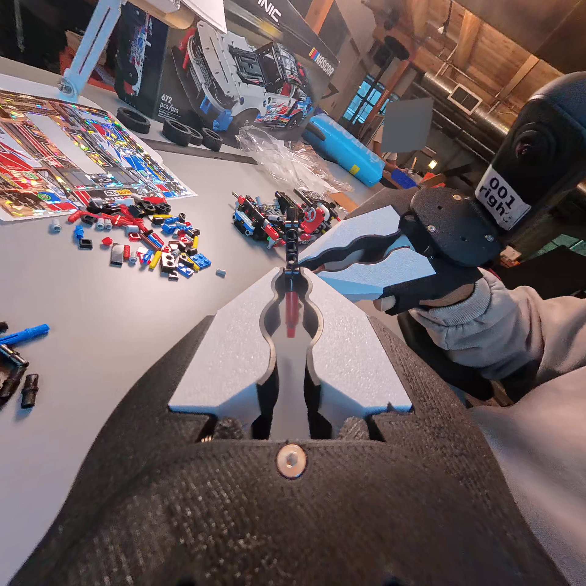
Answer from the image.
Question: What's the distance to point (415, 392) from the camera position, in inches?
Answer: about 2.7 in

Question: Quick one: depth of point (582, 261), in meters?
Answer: about 0.985 m

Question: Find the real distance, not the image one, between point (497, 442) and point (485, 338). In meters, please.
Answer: about 0.112 m

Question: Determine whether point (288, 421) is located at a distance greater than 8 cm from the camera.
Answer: yes

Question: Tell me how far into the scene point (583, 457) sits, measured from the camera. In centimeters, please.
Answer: about 20.0 cm

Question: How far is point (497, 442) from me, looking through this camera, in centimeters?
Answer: about 25.8 cm

